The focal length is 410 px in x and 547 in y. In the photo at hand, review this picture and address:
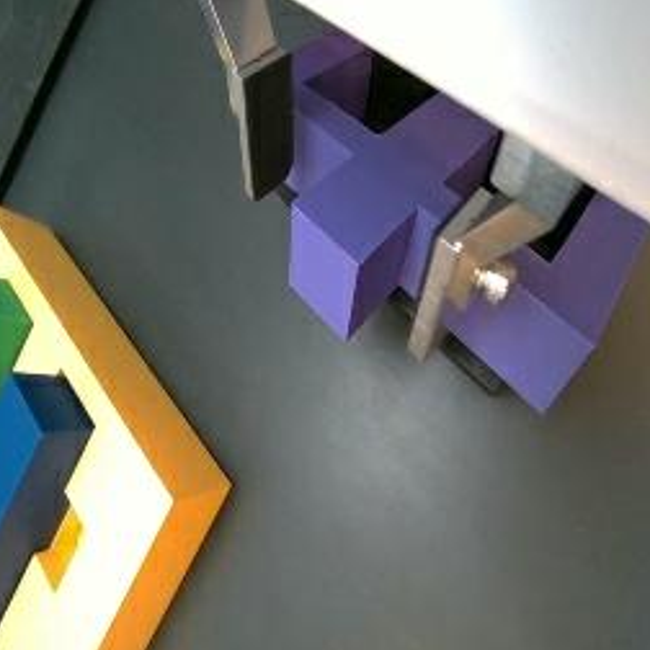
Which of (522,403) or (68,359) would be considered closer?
(522,403)

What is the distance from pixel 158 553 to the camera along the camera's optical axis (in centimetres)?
19.9

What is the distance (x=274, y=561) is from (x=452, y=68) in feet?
0.686

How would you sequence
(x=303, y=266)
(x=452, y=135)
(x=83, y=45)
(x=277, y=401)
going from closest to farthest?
(x=303, y=266)
(x=452, y=135)
(x=277, y=401)
(x=83, y=45)

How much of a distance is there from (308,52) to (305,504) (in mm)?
181

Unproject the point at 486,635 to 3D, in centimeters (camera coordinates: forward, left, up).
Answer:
(18.4, -7.4, -10.7)

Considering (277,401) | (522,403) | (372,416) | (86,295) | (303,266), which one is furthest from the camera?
(86,295)

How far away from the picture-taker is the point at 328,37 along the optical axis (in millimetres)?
218

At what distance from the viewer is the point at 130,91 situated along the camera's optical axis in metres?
0.311

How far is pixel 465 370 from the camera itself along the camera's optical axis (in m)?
0.179

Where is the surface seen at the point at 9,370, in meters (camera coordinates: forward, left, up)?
(0.239, 0.193, -0.021)

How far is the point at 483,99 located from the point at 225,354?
0.679 feet

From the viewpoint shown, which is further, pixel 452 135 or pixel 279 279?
pixel 279 279

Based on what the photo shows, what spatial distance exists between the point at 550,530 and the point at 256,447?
152 millimetres

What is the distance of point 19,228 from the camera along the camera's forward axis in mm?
282

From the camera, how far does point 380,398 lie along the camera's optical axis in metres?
0.214

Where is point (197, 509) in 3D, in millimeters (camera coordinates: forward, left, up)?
(211, 67, -73)

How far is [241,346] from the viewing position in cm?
24.8

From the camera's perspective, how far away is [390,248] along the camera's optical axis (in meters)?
0.141

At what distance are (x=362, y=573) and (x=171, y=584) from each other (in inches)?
4.37

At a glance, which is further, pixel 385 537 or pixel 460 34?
pixel 385 537

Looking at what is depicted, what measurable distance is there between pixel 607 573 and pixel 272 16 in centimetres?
29.8

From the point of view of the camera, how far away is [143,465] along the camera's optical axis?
196mm
